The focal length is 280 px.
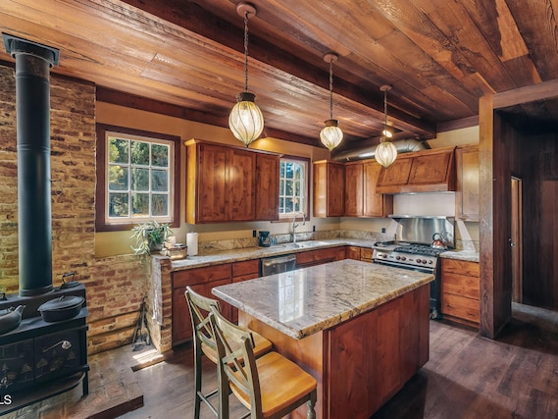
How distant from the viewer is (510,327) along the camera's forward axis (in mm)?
3458

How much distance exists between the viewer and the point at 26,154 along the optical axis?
2.16 metres

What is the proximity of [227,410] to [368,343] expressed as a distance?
3.15 feet

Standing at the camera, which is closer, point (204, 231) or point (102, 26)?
point (102, 26)

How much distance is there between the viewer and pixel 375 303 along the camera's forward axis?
1770 mm

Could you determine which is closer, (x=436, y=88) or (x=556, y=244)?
(x=436, y=88)

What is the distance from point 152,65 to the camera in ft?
8.22

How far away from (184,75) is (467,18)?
232 centimetres

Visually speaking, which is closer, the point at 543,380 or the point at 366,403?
the point at 366,403

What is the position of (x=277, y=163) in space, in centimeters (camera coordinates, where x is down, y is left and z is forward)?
(-71, 3, 429)

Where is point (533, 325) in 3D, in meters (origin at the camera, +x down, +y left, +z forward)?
(1.46, -3.22, 3.49)

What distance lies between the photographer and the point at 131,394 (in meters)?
2.25

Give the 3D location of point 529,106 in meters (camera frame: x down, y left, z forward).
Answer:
(-1.13, -2.75, 3.04)

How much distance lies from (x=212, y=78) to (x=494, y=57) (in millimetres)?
2527

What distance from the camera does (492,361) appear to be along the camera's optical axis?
2703mm

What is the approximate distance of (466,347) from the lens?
296 cm

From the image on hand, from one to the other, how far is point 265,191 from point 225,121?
3.80 ft

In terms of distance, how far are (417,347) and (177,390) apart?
2.07m

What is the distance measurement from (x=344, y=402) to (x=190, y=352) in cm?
185

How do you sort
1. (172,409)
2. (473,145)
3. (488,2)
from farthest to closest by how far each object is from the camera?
(473,145) → (172,409) → (488,2)

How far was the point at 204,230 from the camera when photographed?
3892mm

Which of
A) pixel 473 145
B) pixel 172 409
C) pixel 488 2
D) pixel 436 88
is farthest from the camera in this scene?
pixel 473 145

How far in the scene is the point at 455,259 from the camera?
356 cm
